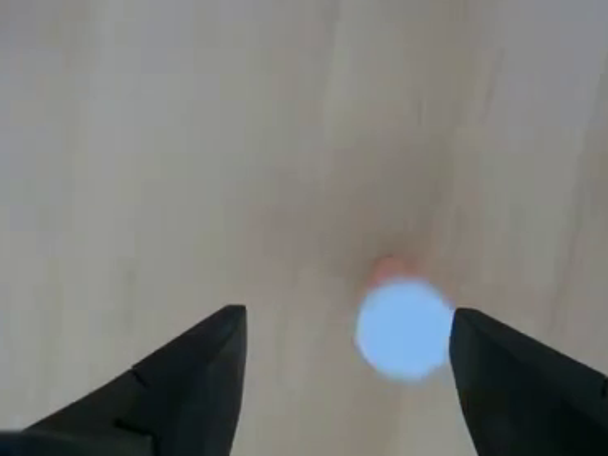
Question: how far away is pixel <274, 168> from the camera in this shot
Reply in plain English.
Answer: Roughly 20.0 centimeters from the viewpoint.

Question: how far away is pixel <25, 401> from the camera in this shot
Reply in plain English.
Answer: Roughly 22.4 centimeters from the viewpoint.

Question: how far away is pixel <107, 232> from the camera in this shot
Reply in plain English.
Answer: Roughly 21.1 centimeters from the viewpoint.

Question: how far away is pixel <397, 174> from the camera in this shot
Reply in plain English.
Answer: Roughly 19.6 centimeters from the viewpoint.

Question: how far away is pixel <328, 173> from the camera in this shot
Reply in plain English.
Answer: Roughly 19.8 centimeters from the viewpoint.

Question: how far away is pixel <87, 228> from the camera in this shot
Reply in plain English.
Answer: Roughly 21.2 centimeters from the viewpoint.

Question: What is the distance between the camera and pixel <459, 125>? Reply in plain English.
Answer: Looks like 19.1 centimeters.

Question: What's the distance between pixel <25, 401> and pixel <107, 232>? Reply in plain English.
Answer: Straight line: 8.5 centimeters.

